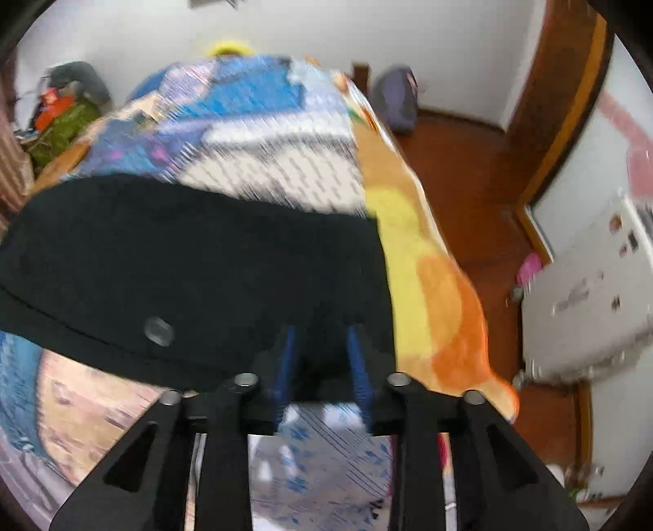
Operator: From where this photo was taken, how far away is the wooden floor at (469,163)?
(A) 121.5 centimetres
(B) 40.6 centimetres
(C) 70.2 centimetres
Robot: (A) 121.5 centimetres
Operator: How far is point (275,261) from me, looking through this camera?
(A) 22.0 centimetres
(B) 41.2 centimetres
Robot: (A) 22.0 centimetres
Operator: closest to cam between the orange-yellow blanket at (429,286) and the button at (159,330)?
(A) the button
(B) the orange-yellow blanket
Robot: (A) the button
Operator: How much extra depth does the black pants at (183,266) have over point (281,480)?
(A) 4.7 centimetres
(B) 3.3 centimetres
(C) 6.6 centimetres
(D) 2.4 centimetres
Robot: (C) 6.6 centimetres
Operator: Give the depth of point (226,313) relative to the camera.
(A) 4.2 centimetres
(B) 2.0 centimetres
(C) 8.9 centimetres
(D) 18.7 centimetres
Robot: (D) 18.7 centimetres
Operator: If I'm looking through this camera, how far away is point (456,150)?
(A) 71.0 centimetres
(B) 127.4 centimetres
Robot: (B) 127.4 centimetres
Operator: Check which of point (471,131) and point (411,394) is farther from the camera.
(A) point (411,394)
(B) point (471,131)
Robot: (B) point (471,131)
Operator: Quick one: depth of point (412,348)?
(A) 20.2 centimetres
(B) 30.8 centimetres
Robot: (A) 20.2 centimetres
